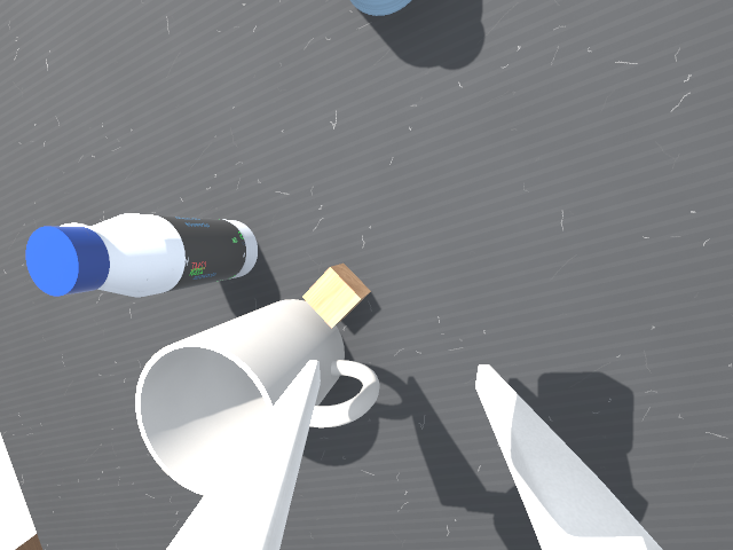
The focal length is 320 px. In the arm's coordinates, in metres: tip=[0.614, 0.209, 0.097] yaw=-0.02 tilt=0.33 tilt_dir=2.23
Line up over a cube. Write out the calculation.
Cube: at (336, 293)
Going straight down, the gripper lands at: (417, 317)
Offset right in the image ≈ -0.050 m
Offset up in the image ≈ 0.018 m
Image right, in the arm's axes = (cos(yaw), sin(yaw)) = (cos(-0.02), sin(-0.02)) = (1.000, -0.020)
Image up, in the arm's axes = (-sin(yaw), cos(yaw)) = (0.020, 1.000)
Move = offset right × image right + offset up × image up = -0.050 × (1.000, -0.020) + 0.018 × (0.020, 1.000) = (-0.050, 0.019) m
Goal = tip + move = (0.614, 0.209) + (-0.050, 0.019) = (0.564, 0.228) m
Length of the move = √((-0.050)² + 0.019²) = 0.053 m
Lined up to begin with (within 0.02 m)? 0.053 ≥ 0.02, so no
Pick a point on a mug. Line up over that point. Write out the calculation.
Mug: at (223, 402)
Going straight down, the gripper lands at: (417, 317)
Offset right in the image ≈ -0.122 m
Offset up in the image ≈ -0.056 m
Image right, in the arm's axes = (cos(yaw), sin(yaw)) = (cos(-0.02), sin(-0.02)) = (1.000, -0.020)
Image up, in the arm's axes = (-sin(yaw), cos(yaw)) = (0.020, 1.000)
Move = offset right × image right + offset up × image up = -0.122 × (1.000, -0.020) + (-0.056) × (0.020, 1.000) = (-0.123, -0.054) m
Goal = tip + move = (0.614, 0.209) + (-0.123, -0.054) = (0.491, 0.155) m
Length of the move = √((-0.123)² + (-0.054)²) = 0.134 m
Lined up to begin with (within 0.02 m)? 0.134 ≥ 0.02, so no
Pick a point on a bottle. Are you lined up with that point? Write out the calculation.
Bottle: at (140, 254)
Going straight down, the gripper lands at: (417, 317)
Offset right in the image ≈ -0.128 m
Offset up in the image ≈ 0.045 m
Image right, in the arm's axes = (cos(yaw), sin(yaw)) = (cos(-0.02), sin(-0.02)) = (1.000, -0.020)
Image up, in the arm's axes = (-sin(yaw), cos(yaw)) = (0.020, 1.000)
Move = offset right × image right + offset up × image up = -0.128 × (1.000, -0.020) + 0.045 × (0.020, 1.000) = (-0.127, 0.048) m
Goal = tip + move = (0.614, 0.209) + (-0.127, 0.048) = (0.487, 0.257) m
Length of the move = √((-0.127)² + 0.048²) = 0.136 m
Lined up (within 0.02 m)? 0.136 ≥ 0.02, so no
